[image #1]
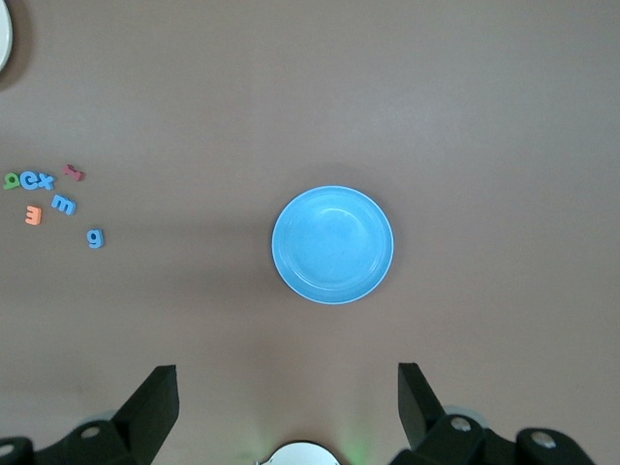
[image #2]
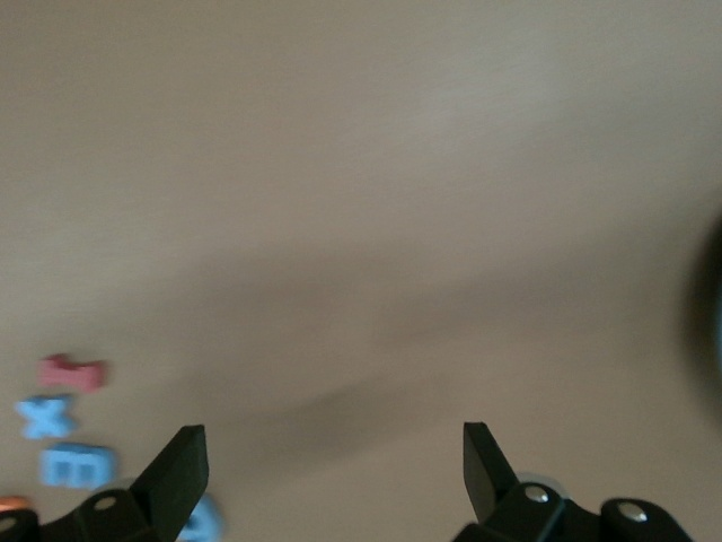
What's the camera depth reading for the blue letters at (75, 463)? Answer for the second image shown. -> 25.8 centimetres
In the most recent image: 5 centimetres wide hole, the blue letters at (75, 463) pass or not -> yes
